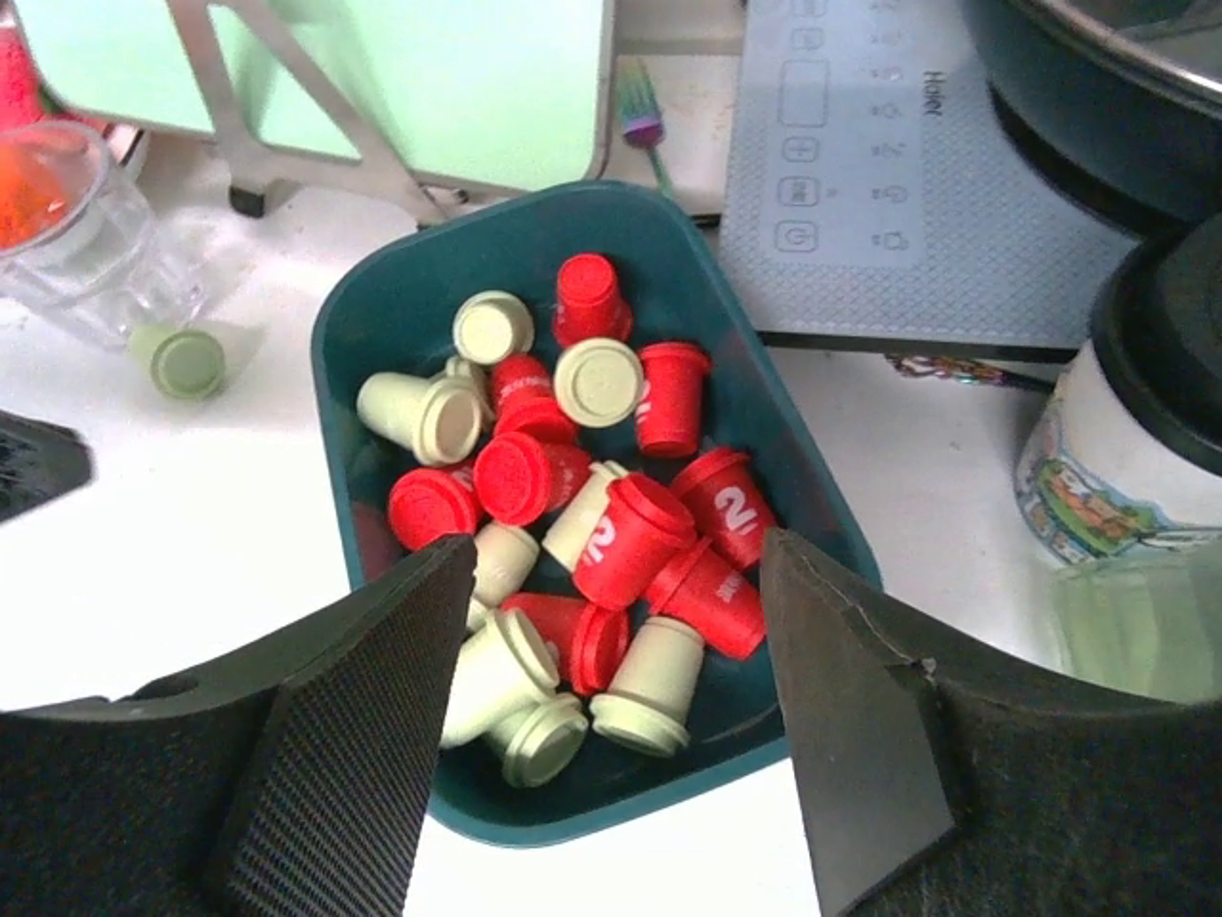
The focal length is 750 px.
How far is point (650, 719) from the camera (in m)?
0.25
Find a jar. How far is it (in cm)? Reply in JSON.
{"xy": [1125, 442], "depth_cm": 21.7}
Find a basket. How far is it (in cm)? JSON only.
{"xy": [363, 325], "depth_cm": 32.2}
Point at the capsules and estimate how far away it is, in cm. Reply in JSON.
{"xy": [594, 497], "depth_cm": 29.0}
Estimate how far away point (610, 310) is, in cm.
32.9
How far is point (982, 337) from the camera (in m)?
0.28
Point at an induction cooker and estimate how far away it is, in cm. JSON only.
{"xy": [917, 172], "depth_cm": 32.2}
